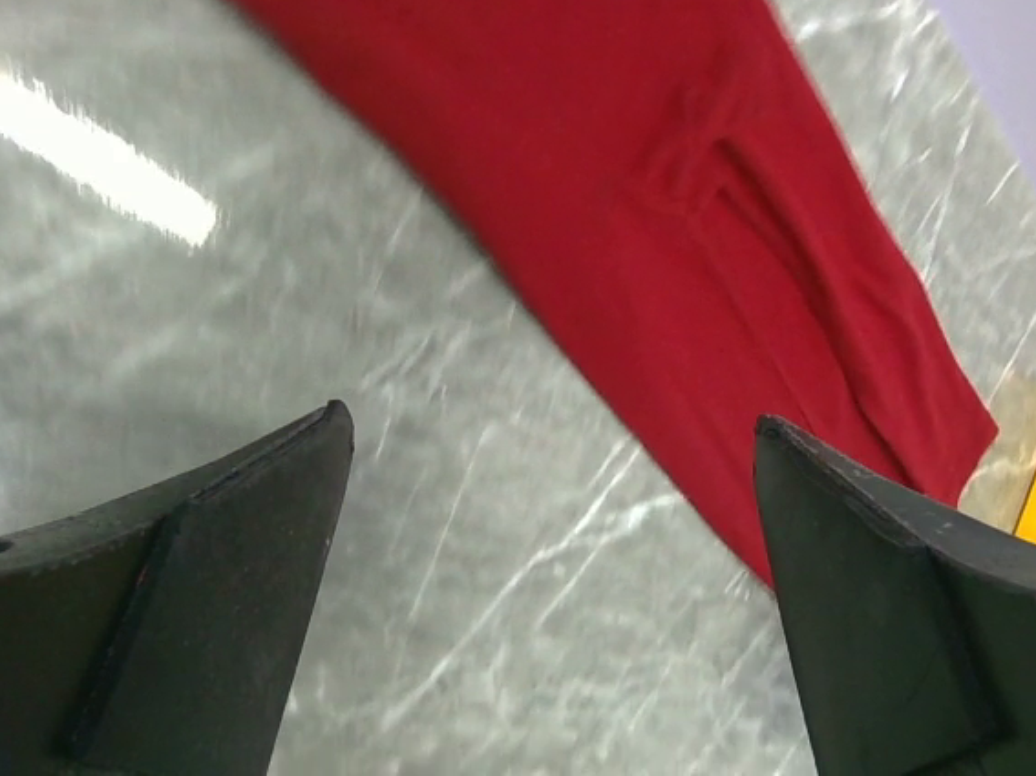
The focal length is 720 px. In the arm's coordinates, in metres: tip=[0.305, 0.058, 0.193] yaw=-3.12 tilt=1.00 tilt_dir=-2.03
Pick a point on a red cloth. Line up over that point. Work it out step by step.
Red cloth: at (583, 72)
Going straight down, the gripper lands at: (309, 367)
Offset right in the image: about 0.129 m
Offset up in the image: about 0.143 m
Image right, in the arm's axes = (cos(yaw), sin(yaw)) = (cos(-3.12), sin(-3.12)) = (-1.000, -0.022)
Image up, in the arm's axes = (-sin(yaw), cos(yaw)) = (0.022, -1.000)
Move = offset right * image right + offset up * image up = 0.129 * (-1.000, -0.022) + 0.143 * (0.022, -1.000) = (-0.126, -0.146) m
New position = tip + move = (0.305, 0.058) + (-0.126, -0.146) = (0.179, -0.088) m
Distance to move = sqrt((-0.126)^2 + (-0.146)^2) = 0.193 m
Lined up before the move (within 0.02 m)? 0.193 >= 0.02, so no
